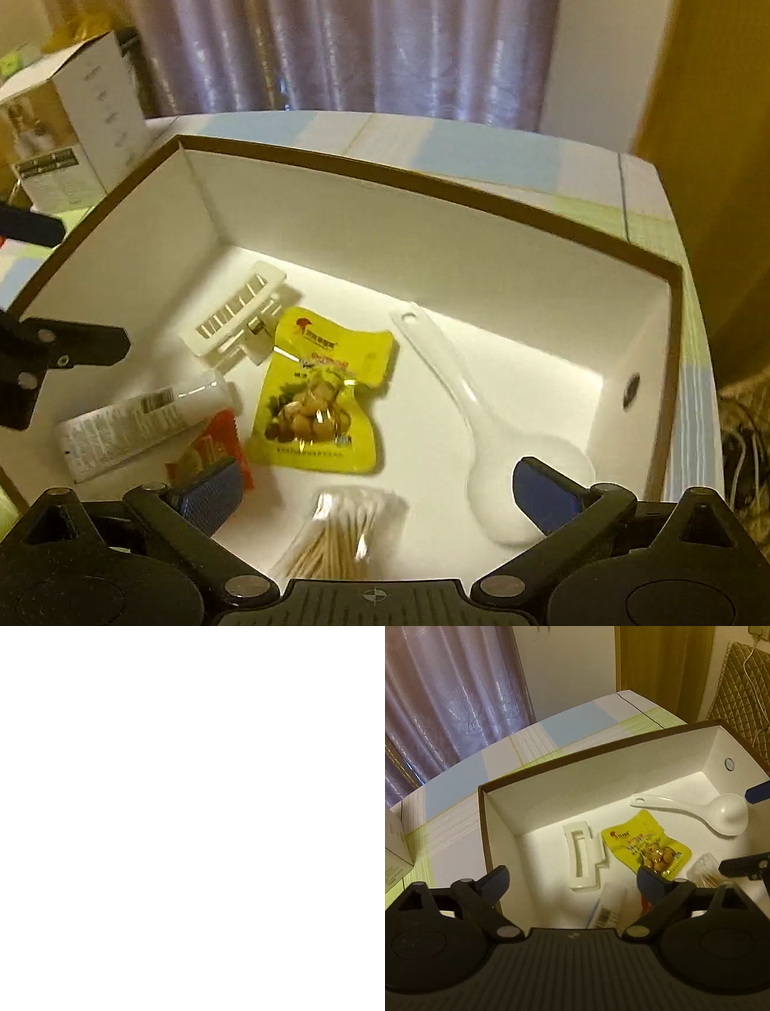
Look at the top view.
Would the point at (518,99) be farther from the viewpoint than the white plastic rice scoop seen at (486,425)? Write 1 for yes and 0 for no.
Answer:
1
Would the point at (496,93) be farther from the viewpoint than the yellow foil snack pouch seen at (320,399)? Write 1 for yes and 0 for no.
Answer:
1
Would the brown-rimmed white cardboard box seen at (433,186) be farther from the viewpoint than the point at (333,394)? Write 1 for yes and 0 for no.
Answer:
0
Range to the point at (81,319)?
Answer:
around 25.0cm
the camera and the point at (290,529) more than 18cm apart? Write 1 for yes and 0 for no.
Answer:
1
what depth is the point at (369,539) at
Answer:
around 21.0cm
